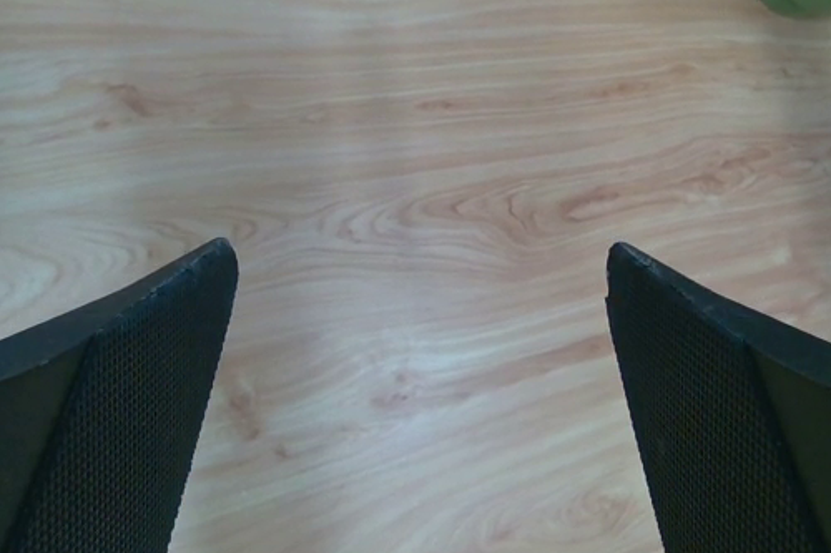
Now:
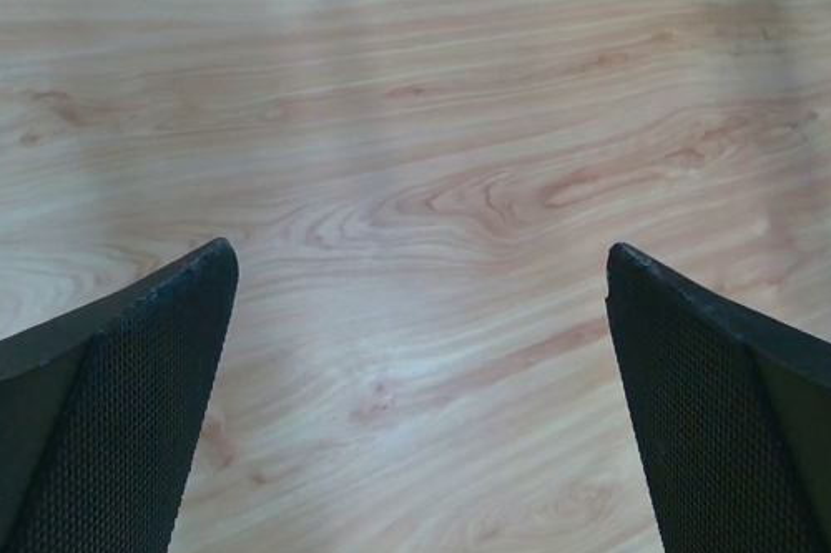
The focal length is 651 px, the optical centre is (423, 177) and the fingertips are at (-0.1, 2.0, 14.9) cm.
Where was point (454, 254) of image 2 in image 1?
[476, 258]
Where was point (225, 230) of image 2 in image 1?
[265, 218]
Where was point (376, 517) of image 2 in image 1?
[392, 503]
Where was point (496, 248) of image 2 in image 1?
[516, 255]
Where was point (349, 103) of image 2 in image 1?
[384, 112]
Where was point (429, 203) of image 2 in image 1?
[454, 208]
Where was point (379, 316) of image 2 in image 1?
[403, 309]
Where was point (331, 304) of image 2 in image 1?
[359, 294]
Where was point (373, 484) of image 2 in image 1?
[390, 470]
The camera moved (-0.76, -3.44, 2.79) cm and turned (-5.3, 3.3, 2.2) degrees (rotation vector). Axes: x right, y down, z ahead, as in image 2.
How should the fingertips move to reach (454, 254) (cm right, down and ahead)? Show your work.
Same point in image 1: (476, 258)
Lens distortion: small
With the camera's turn undone = (476, 258) rotated by (5.3, -3.3, -2.2) degrees = (440, 196)
Parallax in y = 196 - 254 = -58 px
Pixels from centre = 196 - 177 = 19 px
Depth = (focal length * move down - pixels from centre * move ahead) / parallax = (651 * (-3.44) - 19 * 2.79) / (-58) = (-2239.44 - 53.01) / (-58) = -2292.45 / (-58) = 39.5 cm
Right of the camera = (x - centre x) * depth / focal length = (454 - 423) * 39.5 / 651 = 1.9 cm
Down from the camera = (y - centre y) * depth / focal length = (254 - 177) * 39.5 / 651 = 4.7 cm
From the fingertips = (right, down, depth) - fingertips = (1.9, 4.7, 39.5) - (-0.1, 2.0, 14.9) = (2.0, 2.7, 24.6) cm
Between the fingers? no
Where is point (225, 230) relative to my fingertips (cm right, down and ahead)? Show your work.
Same point in image 1: (265, 218)
Lens distortion: small
With the camera's turn undone = (265, 218) rotated by (5.3, -3.3, -2.2) degrees = (226, 165)
Parallax in y = 165 - 230 = -65 px
Pixels from centre = 165 - 177 = -12 px
Depth = (focal length * move down - pixels from centre * move ahead) / parallax = (651 * (-3.44) - (-12) * 2.79) / (-65) = (-2239.44 - (-33.48)) / (-65) = -2205.96 / (-65) = 33.9 cm
Right of the camera = (x - centre x) * depth / focal length = (225 - 423) * 33.9 / 651 = -10.3 cm
Down from the camera = (y - centre y) * depth / focal length = (230 - 177) * 33.9 / 651 = 2.8 cm
From the fingertips = (right, down, depth) - fingertips = (-10.3, 2.8, 33.9) - (-0.1, 2.0, 14.9) = (-10.2, 0.8, 19.0) cm
Between the fingers? no
